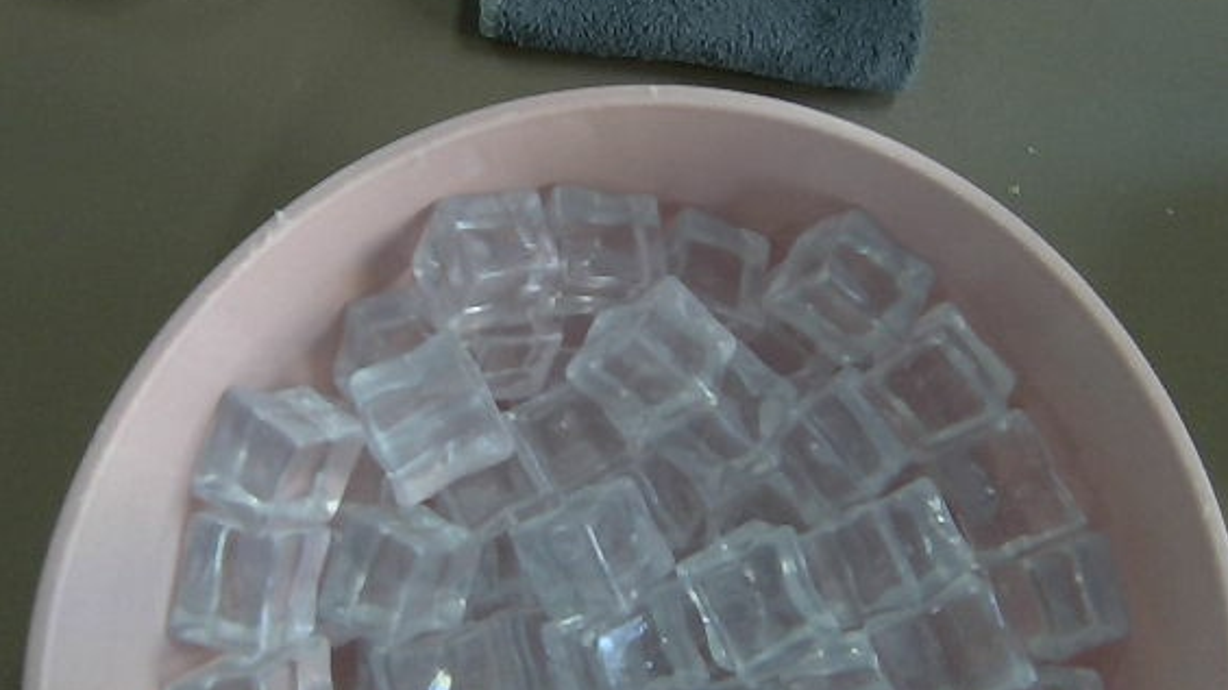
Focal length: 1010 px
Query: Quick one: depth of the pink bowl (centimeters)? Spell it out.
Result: twenty centimetres
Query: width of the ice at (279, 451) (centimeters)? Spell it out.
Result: three centimetres
